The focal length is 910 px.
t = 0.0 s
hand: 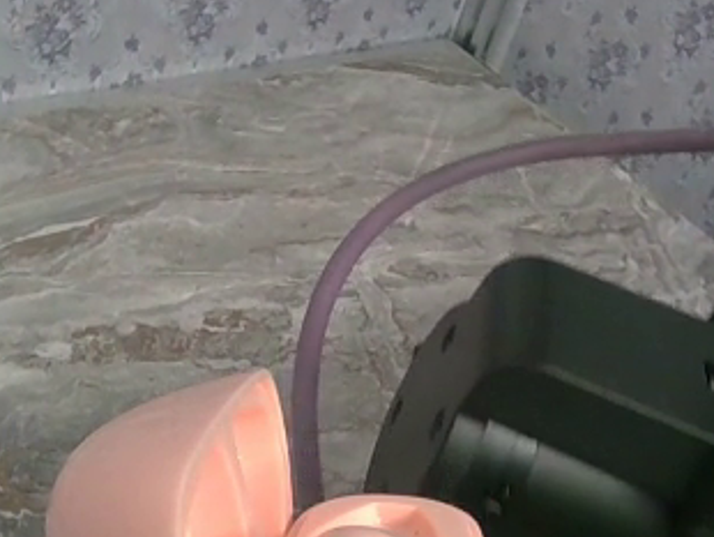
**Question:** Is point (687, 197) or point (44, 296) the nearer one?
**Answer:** point (44, 296)

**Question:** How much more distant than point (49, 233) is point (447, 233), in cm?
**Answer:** 10.7 cm

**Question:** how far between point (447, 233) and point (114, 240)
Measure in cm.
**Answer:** 22.0 cm

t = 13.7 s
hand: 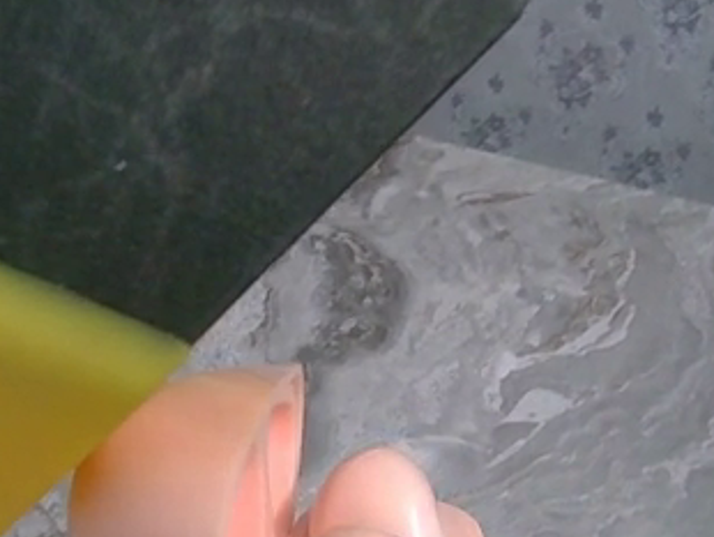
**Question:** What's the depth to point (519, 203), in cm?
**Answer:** 57.4 cm

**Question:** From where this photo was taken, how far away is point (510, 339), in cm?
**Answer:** 46.4 cm

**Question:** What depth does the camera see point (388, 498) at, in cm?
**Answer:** 7.1 cm

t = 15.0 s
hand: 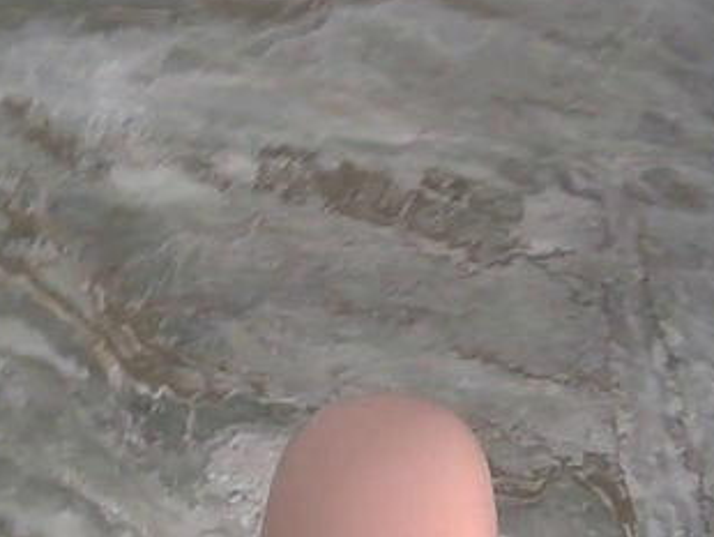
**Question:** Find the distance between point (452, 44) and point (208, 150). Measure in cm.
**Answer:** 14.8 cm

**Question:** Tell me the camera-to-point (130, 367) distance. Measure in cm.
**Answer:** 27.5 cm

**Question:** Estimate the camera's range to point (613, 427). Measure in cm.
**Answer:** 35.4 cm

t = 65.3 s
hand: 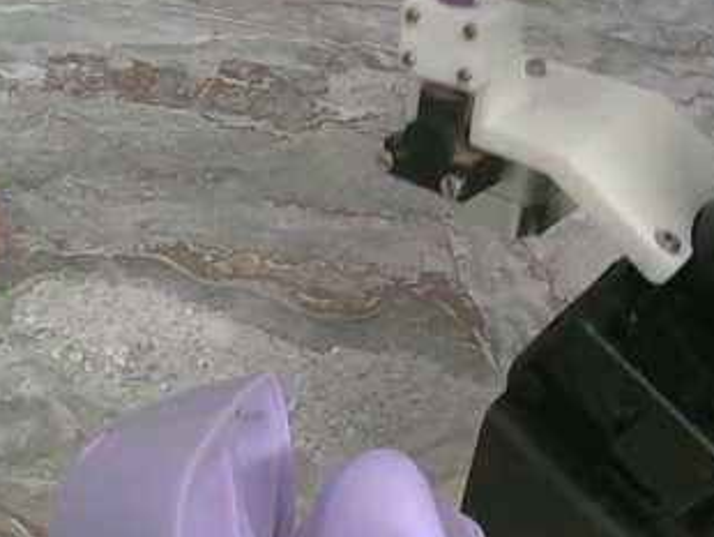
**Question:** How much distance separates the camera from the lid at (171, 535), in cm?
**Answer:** 6.0 cm

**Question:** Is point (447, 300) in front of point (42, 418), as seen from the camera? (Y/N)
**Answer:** N

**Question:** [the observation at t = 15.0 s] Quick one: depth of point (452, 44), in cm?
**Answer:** 42.6 cm

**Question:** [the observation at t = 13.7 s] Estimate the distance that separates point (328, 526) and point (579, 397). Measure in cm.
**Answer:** 37.9 cm

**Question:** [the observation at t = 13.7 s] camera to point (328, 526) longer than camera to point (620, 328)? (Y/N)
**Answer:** N

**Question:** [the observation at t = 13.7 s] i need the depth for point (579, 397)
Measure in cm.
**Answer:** 43.3 cm

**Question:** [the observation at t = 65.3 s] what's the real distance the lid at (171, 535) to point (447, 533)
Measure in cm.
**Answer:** 2.7 cm

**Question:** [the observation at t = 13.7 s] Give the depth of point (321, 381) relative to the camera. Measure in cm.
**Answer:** 43.1 cm

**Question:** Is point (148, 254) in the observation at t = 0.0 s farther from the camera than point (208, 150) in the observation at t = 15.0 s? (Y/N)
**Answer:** Y

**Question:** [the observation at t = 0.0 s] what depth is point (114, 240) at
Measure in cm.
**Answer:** 51.2 cm

